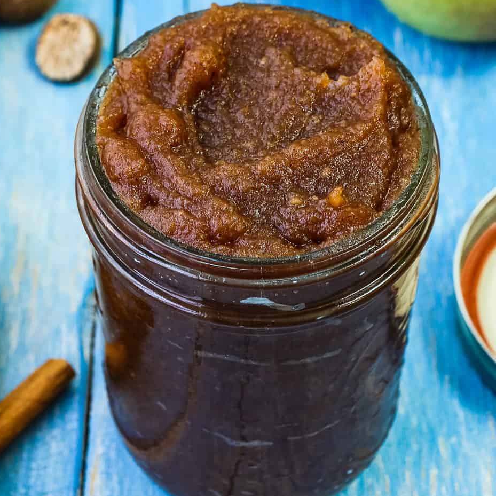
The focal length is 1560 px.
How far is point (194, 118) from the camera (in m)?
0.402
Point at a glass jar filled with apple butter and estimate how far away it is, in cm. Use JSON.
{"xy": [256, 252], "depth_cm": 37.0}
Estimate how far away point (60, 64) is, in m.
0.533
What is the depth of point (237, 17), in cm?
41.6
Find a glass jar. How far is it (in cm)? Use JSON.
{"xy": [252, 343], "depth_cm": 38.1}
